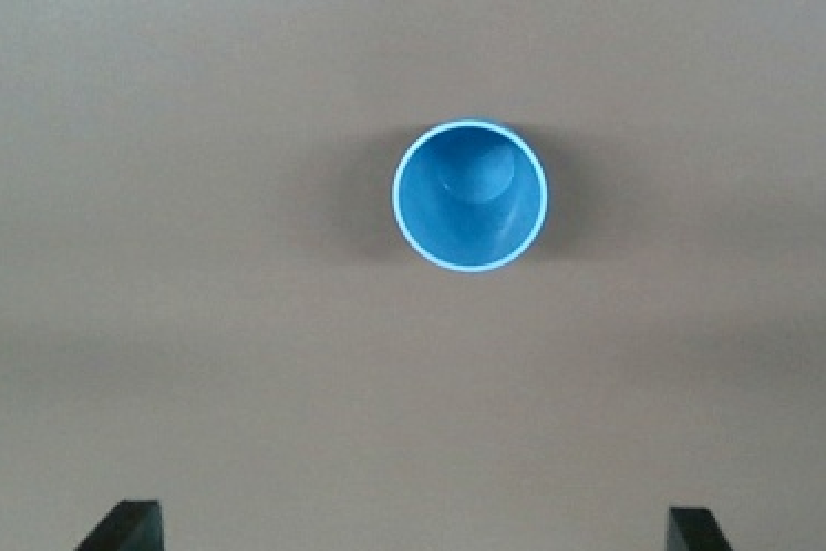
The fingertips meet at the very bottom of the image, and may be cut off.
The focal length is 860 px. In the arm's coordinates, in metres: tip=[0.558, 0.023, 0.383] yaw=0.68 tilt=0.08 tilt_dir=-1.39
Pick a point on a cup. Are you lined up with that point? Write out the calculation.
Cup: at (470, 184)
Spot straight below the gripper: (480, 197)
Gap right in the image ≈ -0.006 m
Gap up in the image ≈ 0.009 m
Image right, in the arm's axes = (cos(yaw), sin(yaw)) = (cos(0.68), sin(0.68)) = (0.778, 0.629)
Image up, in the arm's axes = (-sin(yaw), cos(yaw)) = (-0.629, 0.778)
Move = gap right * image right + gap up * image up = -0.006 * (0.778, 0.629) + 0.009 * (-0.629, 0.778) = (-0.010, 0.003) m
Goal = tip + move = (0.558, 0.023) + (-0.010, 0.003) = (0.548, 0.026) m
Distance to move = sqrt((-0.010)^2 + 0.003^2) = 0.010 m
Lined up (within 0.02 m)? 0.010 < 0.02, so yes
